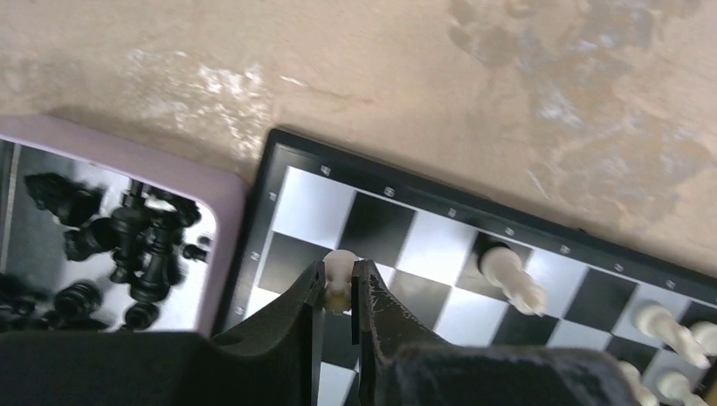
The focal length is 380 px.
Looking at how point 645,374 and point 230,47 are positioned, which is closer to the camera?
point 230,47

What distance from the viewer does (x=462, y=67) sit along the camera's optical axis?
0.592 feet

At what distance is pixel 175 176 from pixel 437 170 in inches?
4.79

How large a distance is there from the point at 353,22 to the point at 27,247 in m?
0.202

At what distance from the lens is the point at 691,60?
0.181 meters

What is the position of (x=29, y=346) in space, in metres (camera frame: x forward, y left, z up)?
(0.033, 0.028, -0.012)

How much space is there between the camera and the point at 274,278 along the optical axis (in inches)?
7.39

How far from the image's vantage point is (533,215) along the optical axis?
0.606 ft

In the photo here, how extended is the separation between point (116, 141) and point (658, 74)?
265mm

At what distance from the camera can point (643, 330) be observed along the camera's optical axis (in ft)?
0.634

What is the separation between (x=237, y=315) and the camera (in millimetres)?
192

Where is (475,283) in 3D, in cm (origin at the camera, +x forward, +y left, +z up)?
(19.0, -6.0, -4.1)

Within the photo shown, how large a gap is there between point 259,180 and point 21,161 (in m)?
0.118

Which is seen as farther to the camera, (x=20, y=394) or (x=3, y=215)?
(x=3, y=215)

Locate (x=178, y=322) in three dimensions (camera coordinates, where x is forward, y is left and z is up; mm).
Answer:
(209, 100, -67)

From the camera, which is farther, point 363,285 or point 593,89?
point 593,89

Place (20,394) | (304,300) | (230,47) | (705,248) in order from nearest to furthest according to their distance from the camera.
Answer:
(20,394)
(304,300)
(230,47)
(705,248)

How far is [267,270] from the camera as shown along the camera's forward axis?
0.186 meters

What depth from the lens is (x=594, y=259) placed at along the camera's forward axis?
0.188m

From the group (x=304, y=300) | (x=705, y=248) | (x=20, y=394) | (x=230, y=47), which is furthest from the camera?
(x=705, y=248)

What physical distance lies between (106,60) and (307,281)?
151mm

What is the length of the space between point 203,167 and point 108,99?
5.5 cm

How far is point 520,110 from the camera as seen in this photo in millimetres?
186
